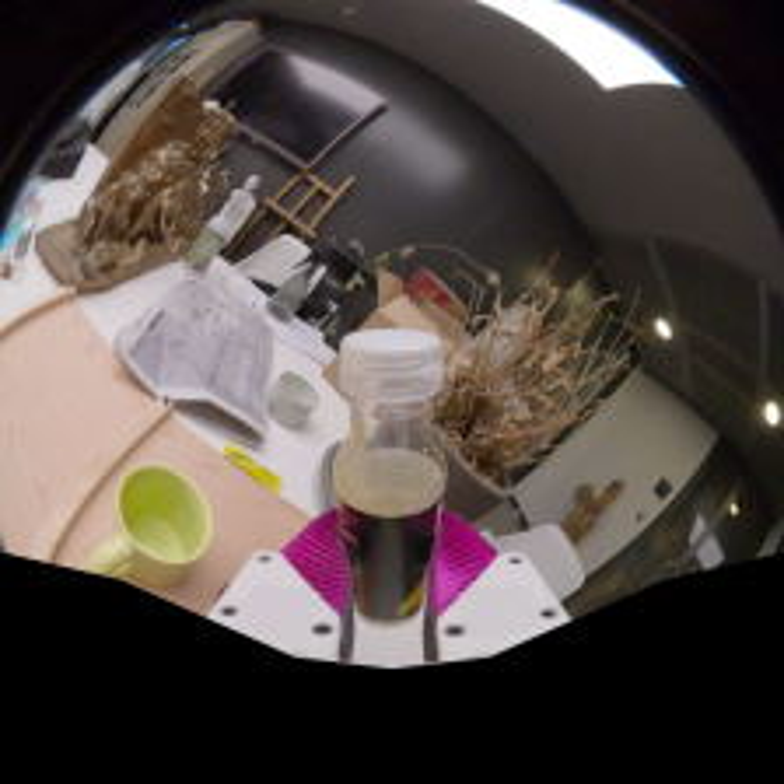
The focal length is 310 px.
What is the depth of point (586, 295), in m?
2.629
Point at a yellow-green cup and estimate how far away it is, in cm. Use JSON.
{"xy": [166, 519], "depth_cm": 19.4}
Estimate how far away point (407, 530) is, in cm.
10.2
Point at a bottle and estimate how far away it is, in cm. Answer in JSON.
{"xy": [390, 470], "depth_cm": 9.8}
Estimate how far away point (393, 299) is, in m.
0.738
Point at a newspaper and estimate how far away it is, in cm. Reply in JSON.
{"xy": [194, 344], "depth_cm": 42.2}
